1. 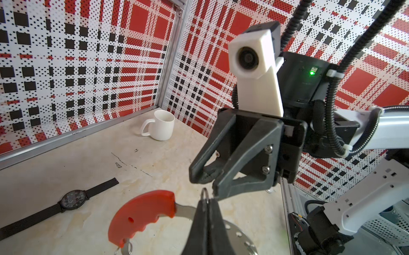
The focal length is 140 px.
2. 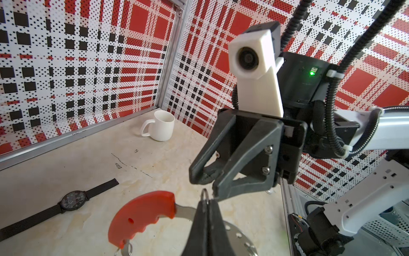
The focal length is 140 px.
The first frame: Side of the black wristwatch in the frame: left.
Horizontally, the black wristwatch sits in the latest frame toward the left.
